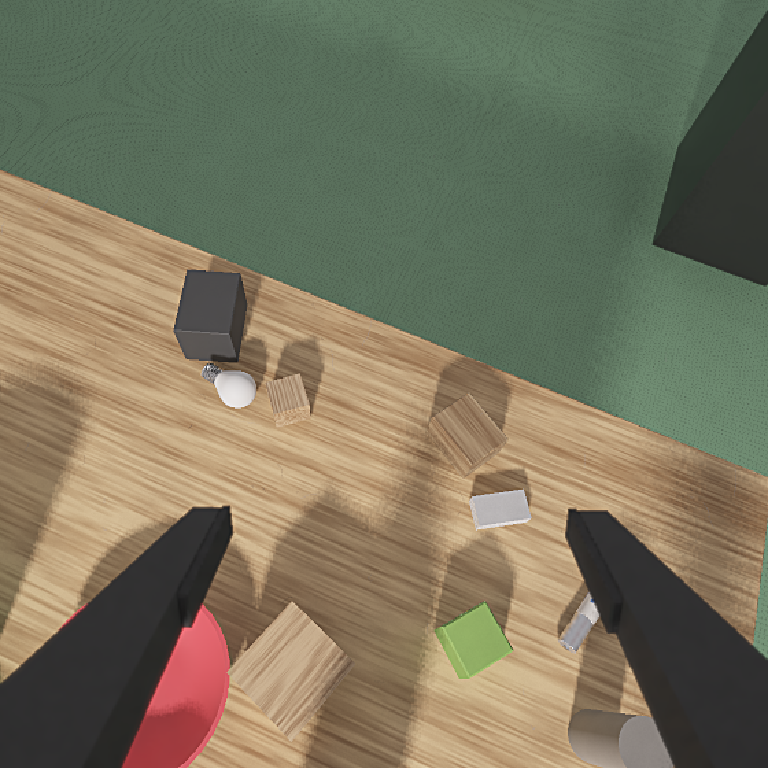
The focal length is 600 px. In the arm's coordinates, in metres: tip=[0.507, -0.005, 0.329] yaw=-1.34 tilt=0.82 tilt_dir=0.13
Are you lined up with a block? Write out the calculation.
Block: at (291, 669)
Spot straight below the gripper: (354, 621)
Error right in the image: about -0.038 m
Error up in the image: about -0.032 m
Image right, in the arm's axes = (cos(yaw), sin(yaw)) = (cos(-1.34), sin(-1.34)) = (0.229, -0.973)
Image up, in the arm's axes = (-sin(yaw), cos(yaw)) = (0.973, 0.229)
Move = error right * image right + error up * image up = -0.038 * (0.229, -0.973) + (-0.032) * (0.973, 0.229) = (-0.040, 0.030) m
Goal = tip + move = (0.507, -0.005) + (-0.040, 0.030) = (0.467, 0.025) m
Length of the move = sqrt((-0.040)^2 + 0.030^2) = 0.050 m
Lined up (within 0.02 m)? 0.050 >= 0.02, so no
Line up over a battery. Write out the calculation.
Battery: at (579, 626)
Spot straight below the gripper: (354, 621)
Error right in the image: about 0.157 m
Error up in the image: about -0.001 m
Image right, in the arm's axes = (cos(yaw), sin(yaw)) = (cos(-1.34), sin(-1.34)) = (0.229, -0.973)
Image up, in the arm's axes = (-sin(yaw), cos(yaw)) = (0.973, 0.229)
Move = error right * image right + error up * image up = 0.157 * (0.229, -0.973) + (-0.001) * (0.973, 0.229) = (0.035, -0.153) m
Goal = tip + move = (0.507, -0.005) + (0.035, -0.153) = (0.542, -0.158) m
Length of the move = sqrt(0.035^2 + (-0.153)^2) = 0.157 m
Lined up before moving (within 0.02 m)? 0.157 >= 0.02, so no
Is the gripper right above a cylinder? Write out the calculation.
Cylinder: at (617, 739)
Spot straight below the gripper: (354, 621)
Error right in the image: about 0.146 m
Error up in the image: about -0.065 m
Image right, in the arm's axes = (cos(yaw), sin(yaw)) = (cos(-1.34), sin(-1.34)) = (0.229, -0.973)
Image up, in the arm's axes = (-sin(yaw), cos(yaw)) = (0.973, 0.229)
Move = error right * image right + error up * image up = 0.146 * (0.229, -0.973) + (-0.065) * (0.973, 0.229) = (-0.030, -0.157) m
Goal = tip + move = (0.507, -0.005) + (-0.030, -0.157) = (0.477, -0.162) m
Length of the move = sqrt((-0.030)^2 + (-0.157)^2) = 0.160 m
Lined up (within 0.02 m)? 0.160 >= 0.02, so no
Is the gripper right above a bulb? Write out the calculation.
Bulb: at (231, 386)
Spot straight below the gripper: (354, 621)
Error right in the image: about -0.102 m
Error up in the image: about 0.166 m
Image right, in the arm's axes = (cos(yaw), sin(yaw)) = (cos(-1.34), sin(-1.34)) = (0.229, -0.973)
Image up, in the arm's axes = (-sin(yaw), cos(yaw)) = (0.973, 0.229)
Move = error right * image right + error up * image up = -0.102 * (0.229, -0.973) + 0.166 * (0.973, 0.229) = (0.138, 0.137) m
Goal = tip + move = (0.507, -0.005) + (0.138, 0.137) = (0.645, 0.132) m
Length of the move = sqrt(0.138^2 + 0.137^2) = 0.194 m
Lined up (within 0.02 m)? 0.194 >= 0.02, so no
